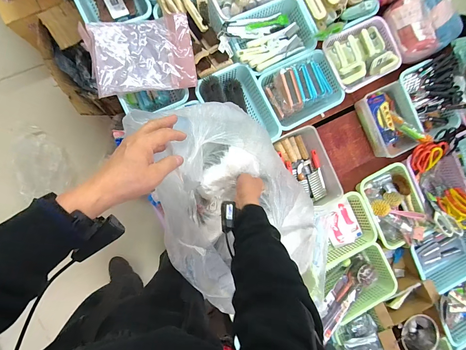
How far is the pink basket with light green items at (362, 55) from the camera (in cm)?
103.1
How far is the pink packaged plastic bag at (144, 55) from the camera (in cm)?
85.4
